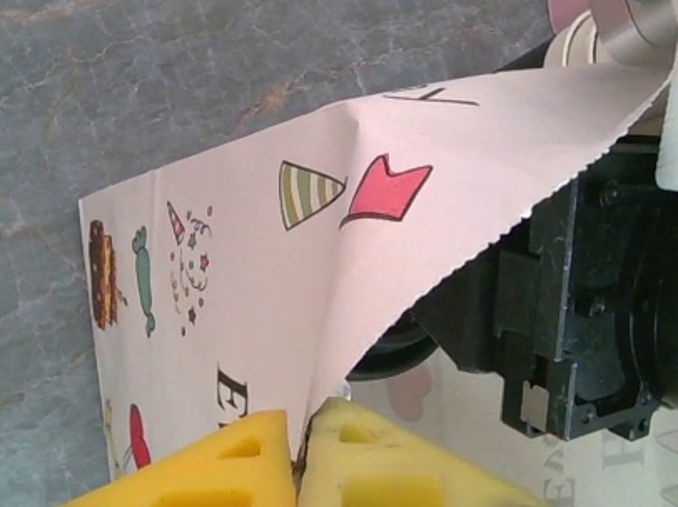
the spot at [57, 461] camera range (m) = 0.310
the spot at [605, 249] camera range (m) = 0.134
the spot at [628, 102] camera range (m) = 0.134
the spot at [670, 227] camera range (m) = 0.140
